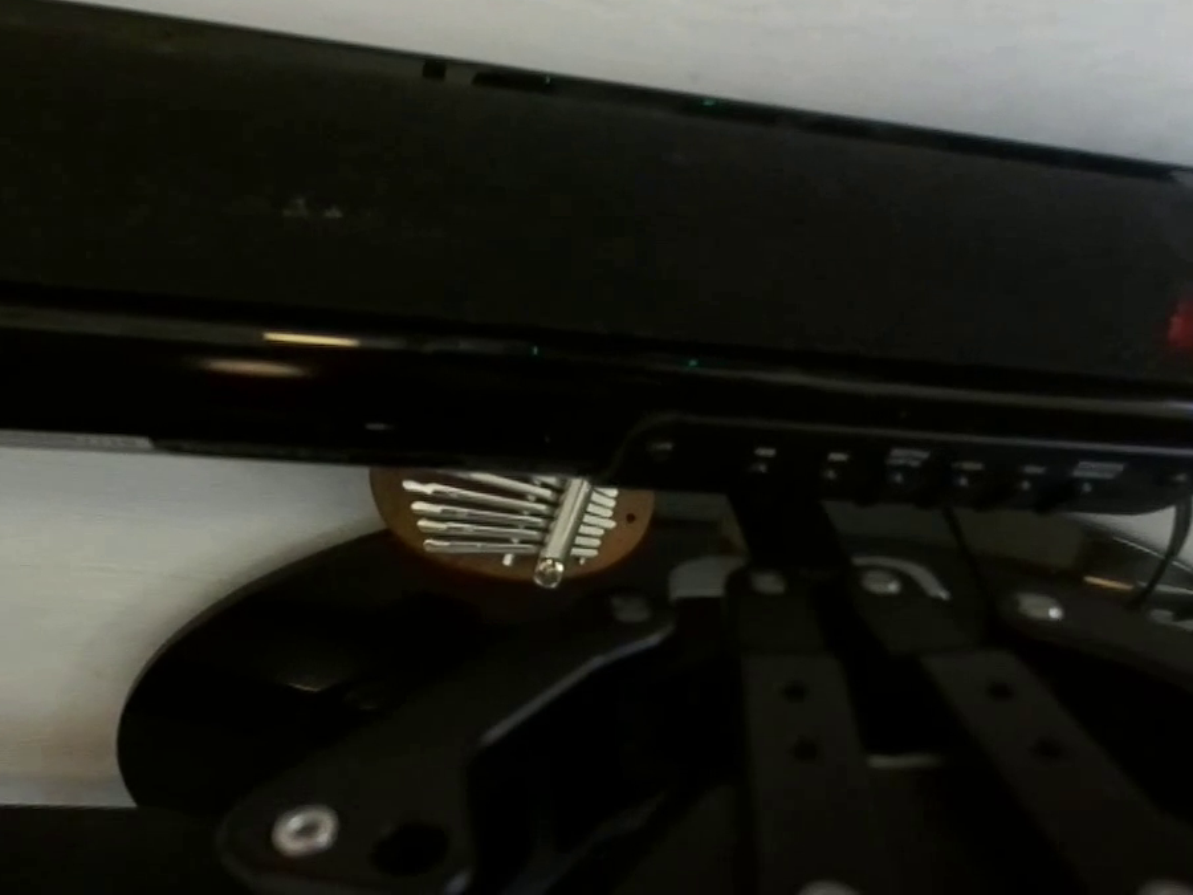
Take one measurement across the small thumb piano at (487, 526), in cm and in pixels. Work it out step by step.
Actual size ≈ 6.3 cm
Endpoints: (383, 520), (643, 537)
Size in the image = √((643 − 383)² + (537 − 520)²) = 261 px
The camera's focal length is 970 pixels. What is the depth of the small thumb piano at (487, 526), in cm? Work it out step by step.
Depth = focal length × actual size / size in the image = 970 × 6.3 / 261 = 23.4 cm
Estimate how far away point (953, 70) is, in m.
0.22
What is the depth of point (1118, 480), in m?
0.18
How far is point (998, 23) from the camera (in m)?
0.22
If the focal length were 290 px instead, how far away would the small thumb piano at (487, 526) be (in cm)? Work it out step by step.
Depth = focal length × actual size / size in the image = 290 × 6.3 / 261 = 7.0 cm
